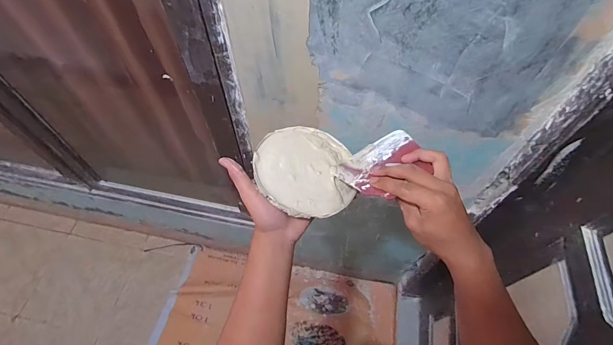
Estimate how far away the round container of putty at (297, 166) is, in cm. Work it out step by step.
Endpoints: (252, 156), (351, 156)
Actual span ≈ 14.2 cm
Span in pixels = 351 - 252 = 99 px
Focal length ≈ 330 px
Distance = focal length * actual span / span in pixels = 330 * 14.2 / 99 = 47.3 cm
